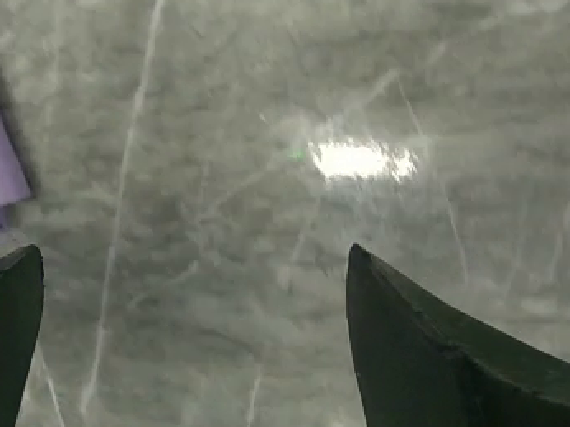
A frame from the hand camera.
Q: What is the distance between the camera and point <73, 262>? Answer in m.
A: 0.277 meters
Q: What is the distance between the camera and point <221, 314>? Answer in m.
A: 0.253 meters
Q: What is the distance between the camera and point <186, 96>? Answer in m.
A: 0.223 meters
